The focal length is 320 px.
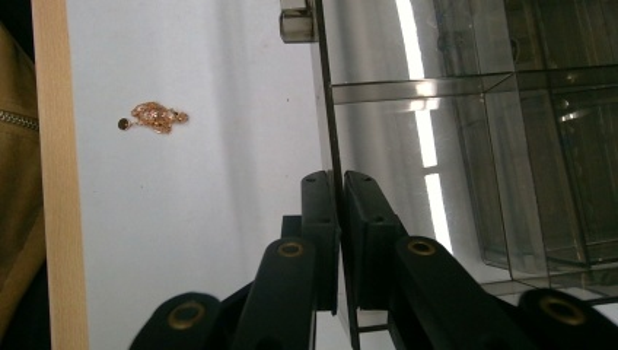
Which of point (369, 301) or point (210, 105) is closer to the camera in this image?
point (369, 301)

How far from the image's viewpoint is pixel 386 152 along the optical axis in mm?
191

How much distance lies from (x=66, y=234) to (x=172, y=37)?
0.447 feet

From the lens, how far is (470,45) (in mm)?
194

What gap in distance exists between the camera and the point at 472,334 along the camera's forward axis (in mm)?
49

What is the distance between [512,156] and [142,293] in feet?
0.757

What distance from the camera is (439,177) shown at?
0.191 metres

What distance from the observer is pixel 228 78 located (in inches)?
7.50

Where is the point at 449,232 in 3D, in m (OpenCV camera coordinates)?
(0.085, 0.034, 0.188)

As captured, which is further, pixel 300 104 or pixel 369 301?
pixel 300 104

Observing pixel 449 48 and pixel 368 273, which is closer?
pixel 368 273

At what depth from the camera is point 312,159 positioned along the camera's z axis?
18.9 centimetres

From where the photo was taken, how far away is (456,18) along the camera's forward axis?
0.194 meters

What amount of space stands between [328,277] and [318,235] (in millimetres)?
11

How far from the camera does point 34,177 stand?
0.720 ft

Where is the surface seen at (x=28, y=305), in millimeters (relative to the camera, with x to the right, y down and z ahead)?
(-200, 93, 226)

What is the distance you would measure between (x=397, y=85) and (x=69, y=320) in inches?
9.50
